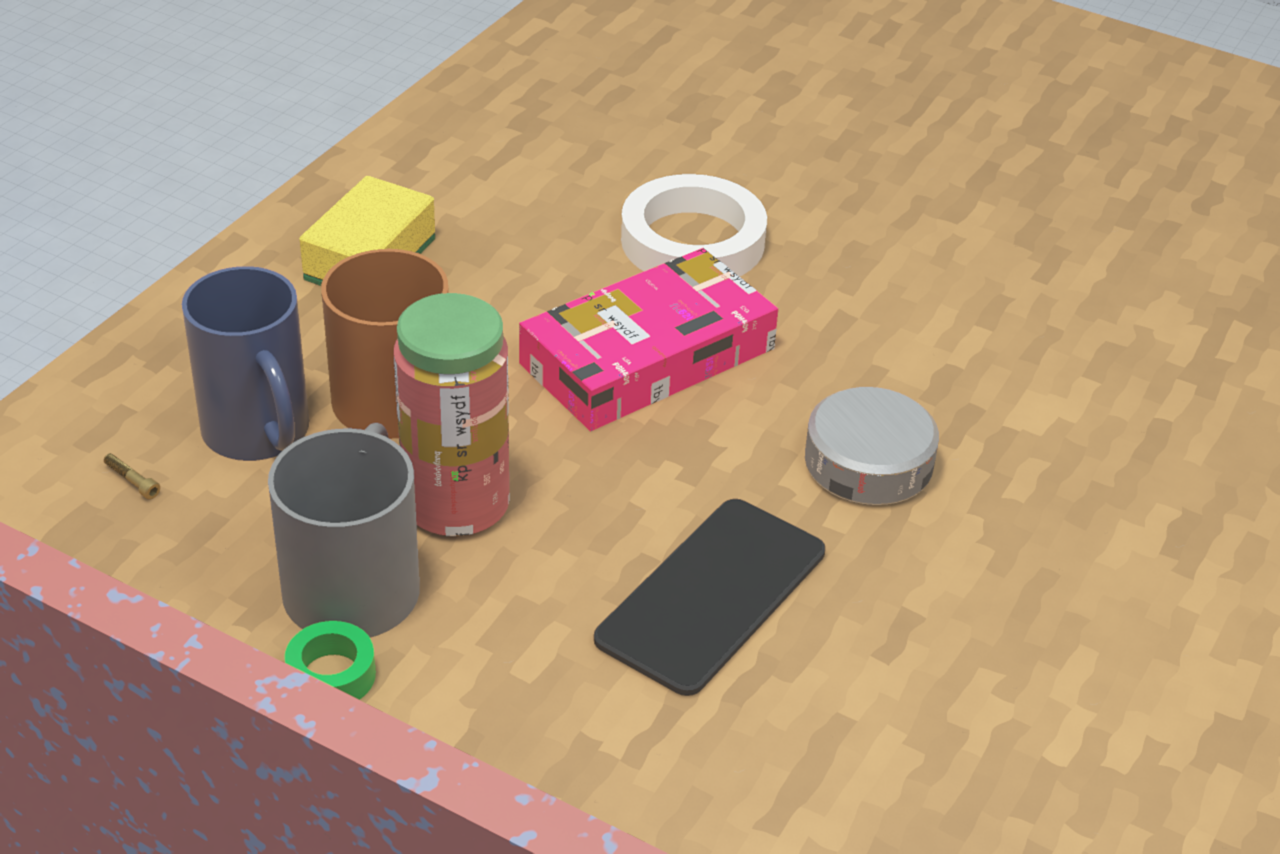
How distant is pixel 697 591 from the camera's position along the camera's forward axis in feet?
3.927

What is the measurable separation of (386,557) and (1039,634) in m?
0.395

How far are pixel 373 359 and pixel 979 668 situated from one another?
0.426 meters

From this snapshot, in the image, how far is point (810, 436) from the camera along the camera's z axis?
4.179ft

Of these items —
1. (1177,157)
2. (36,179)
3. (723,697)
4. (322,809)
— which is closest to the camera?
(322,809)

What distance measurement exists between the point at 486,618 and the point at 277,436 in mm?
190

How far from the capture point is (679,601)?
1190 mm

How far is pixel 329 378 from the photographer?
130.8 centimetres

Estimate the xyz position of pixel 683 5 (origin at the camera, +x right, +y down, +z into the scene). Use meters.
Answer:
(0.039, -0.374, 1.750)

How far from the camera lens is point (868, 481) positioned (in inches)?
49.35

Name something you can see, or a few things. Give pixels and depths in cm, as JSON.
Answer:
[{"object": "mug", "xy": [366, 343], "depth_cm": 125.1}, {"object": "jar", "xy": [454, 411], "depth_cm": 116.1}]

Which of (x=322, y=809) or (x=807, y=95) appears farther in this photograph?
(x=807, y=95)

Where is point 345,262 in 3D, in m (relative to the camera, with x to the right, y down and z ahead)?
(-0.193, -0.108, 1.289)

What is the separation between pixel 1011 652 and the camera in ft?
3.871

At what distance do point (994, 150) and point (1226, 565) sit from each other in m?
0.475

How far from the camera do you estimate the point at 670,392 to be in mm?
1344

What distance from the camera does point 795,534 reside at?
1237 mm

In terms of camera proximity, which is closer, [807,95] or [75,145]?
[807,95]
